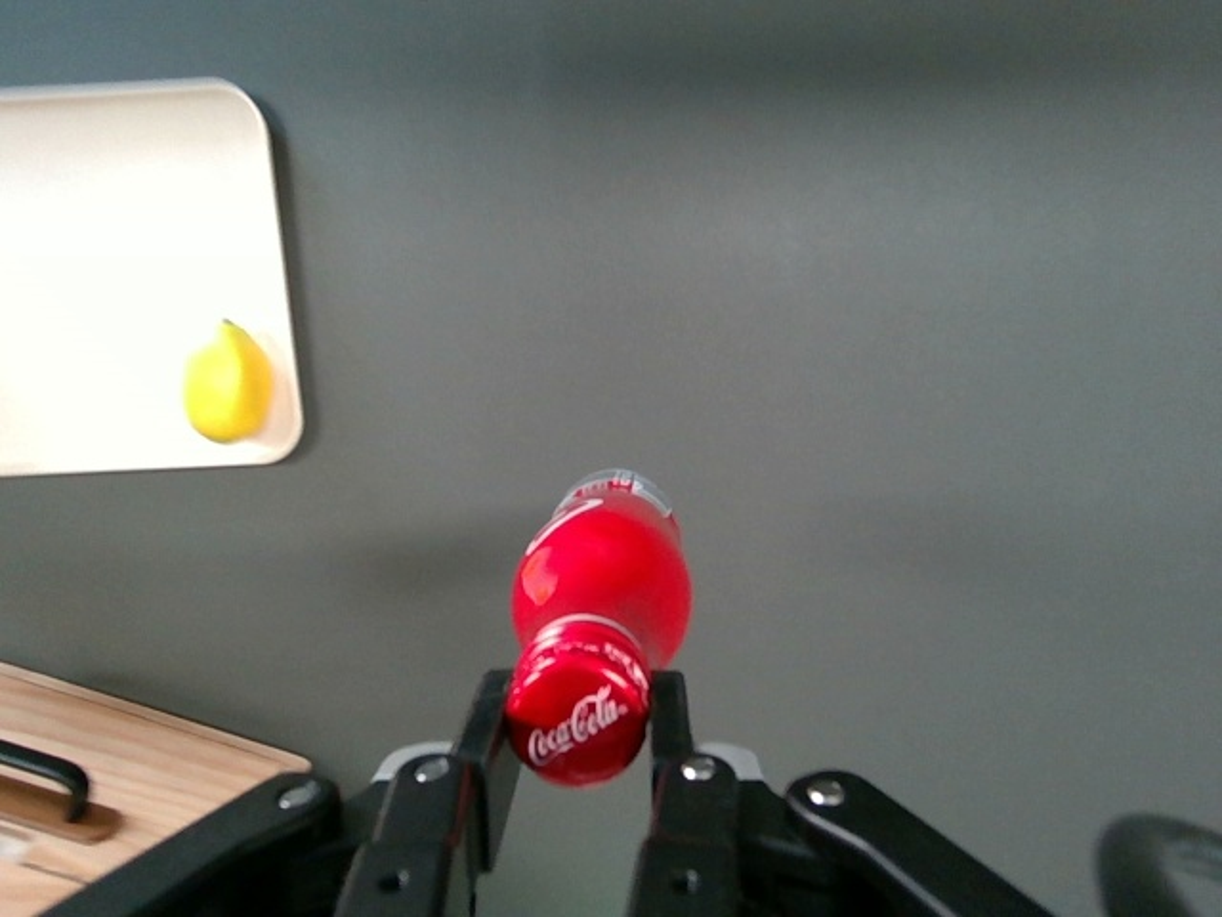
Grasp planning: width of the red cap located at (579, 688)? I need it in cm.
2.6cm
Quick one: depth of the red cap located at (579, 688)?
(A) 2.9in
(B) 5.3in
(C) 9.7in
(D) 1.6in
B
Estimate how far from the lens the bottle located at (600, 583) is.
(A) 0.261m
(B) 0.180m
B
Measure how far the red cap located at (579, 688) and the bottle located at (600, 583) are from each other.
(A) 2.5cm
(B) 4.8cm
B
